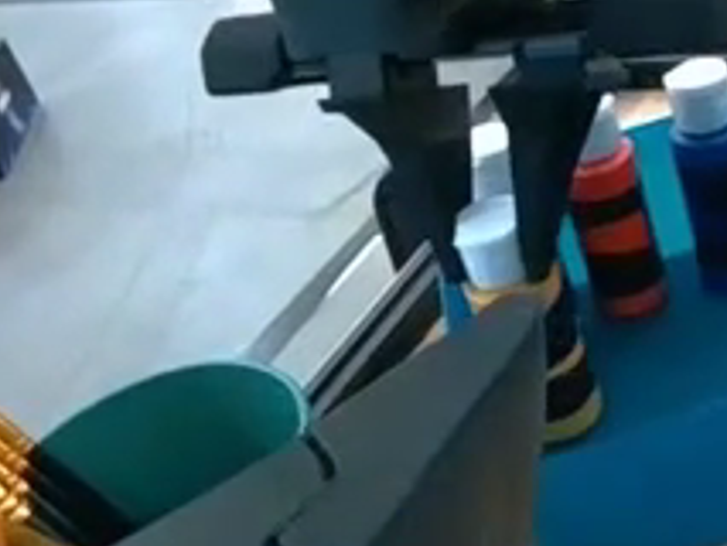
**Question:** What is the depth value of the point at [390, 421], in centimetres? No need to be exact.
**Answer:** 8 cm

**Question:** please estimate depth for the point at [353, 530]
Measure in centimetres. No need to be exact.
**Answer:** 7 cm

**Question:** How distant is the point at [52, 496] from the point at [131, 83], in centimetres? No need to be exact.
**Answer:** 318 cm

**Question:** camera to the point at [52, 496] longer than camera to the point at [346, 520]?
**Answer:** yes

